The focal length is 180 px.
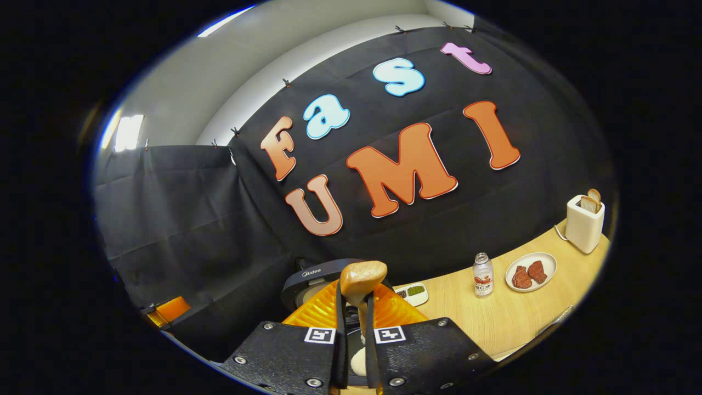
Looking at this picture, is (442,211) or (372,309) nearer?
(372,309)

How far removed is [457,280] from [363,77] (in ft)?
3.501

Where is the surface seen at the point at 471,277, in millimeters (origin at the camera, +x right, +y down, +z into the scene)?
(472, 341, 512)

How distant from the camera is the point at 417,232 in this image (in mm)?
676

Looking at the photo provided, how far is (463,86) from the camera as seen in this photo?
1.467 ft

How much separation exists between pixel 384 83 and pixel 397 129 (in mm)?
261

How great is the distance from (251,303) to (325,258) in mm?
533

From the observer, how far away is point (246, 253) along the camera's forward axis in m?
0.763

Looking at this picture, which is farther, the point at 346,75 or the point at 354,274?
the point at 346,75

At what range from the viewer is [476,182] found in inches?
21.32

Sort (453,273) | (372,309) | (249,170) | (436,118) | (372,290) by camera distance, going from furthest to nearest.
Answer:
(249,170), (453,273), (436,118), (372,290), (372,309)

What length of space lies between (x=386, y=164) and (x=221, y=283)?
0.953m

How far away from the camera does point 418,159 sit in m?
0.610

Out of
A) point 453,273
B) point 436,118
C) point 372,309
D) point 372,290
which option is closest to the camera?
point 372,309

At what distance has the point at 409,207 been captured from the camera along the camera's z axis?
665mm

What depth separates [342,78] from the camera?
2.101ft

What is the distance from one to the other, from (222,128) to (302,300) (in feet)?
4.897

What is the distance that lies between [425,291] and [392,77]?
40.16 inches

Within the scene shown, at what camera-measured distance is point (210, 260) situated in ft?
1.868

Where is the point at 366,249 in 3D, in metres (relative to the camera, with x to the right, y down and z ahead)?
(0.062, 0.258, 0.792)

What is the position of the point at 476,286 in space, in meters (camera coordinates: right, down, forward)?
(0.392, 0.303, 0.386)

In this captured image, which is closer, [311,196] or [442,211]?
[442,211]

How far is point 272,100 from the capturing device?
0.813 m
